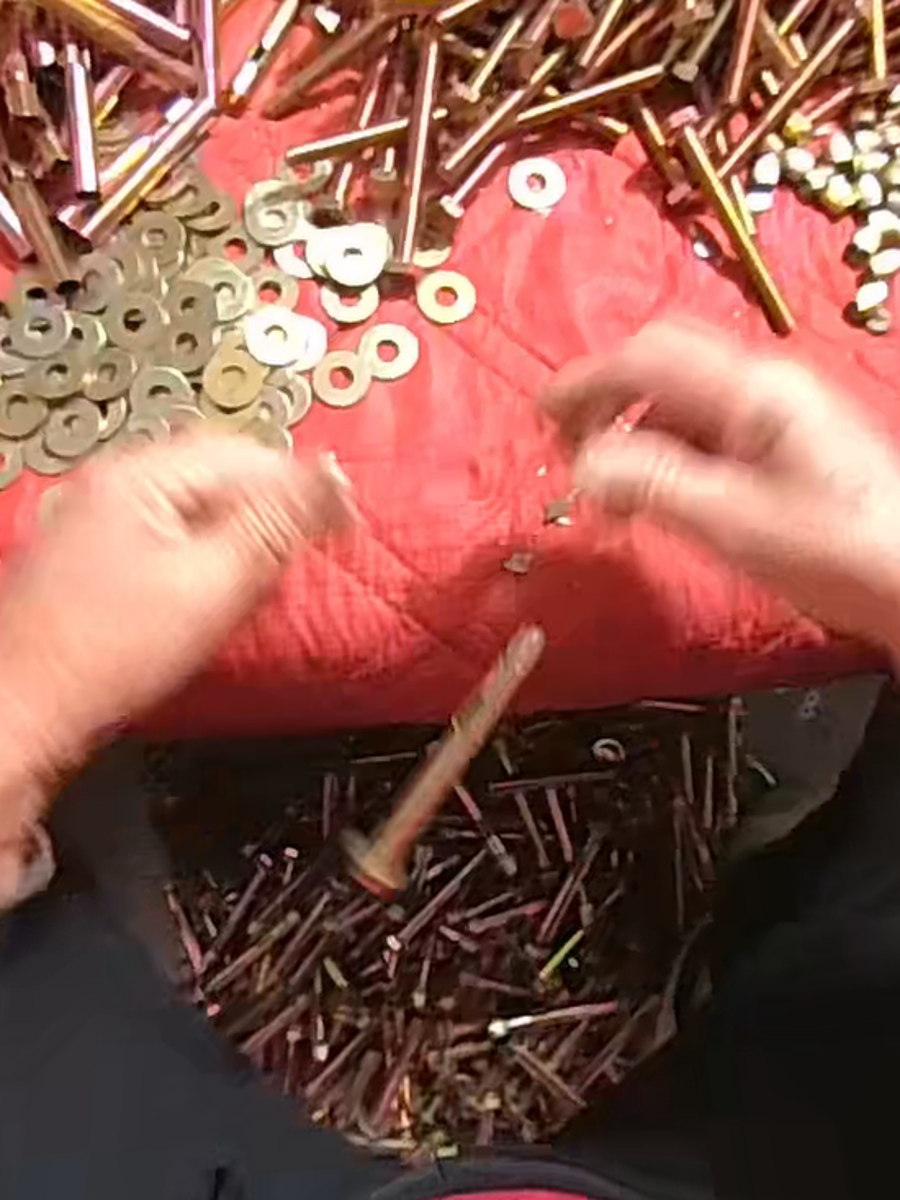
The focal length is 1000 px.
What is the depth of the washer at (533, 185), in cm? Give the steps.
Edge pixels: (506, 185), (567, 185)
Actual span ~ 2.7 cm
Span in the image = 567 - 506 = 61 px
Distance from the camera = focal length * actual span / span in the image = 1000 * 2.7 / 61 = 44.3 cm
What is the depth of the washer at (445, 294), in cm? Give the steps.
Edge pixels: (415, 297), (476, 297)
Actual span ~ 2.6 cm
Span in the image = 476 - 415 = 61 px
Distance from the camera = focal length * actual span / span in the image = 1000 * 2.6 / 61 = 42.6 cm
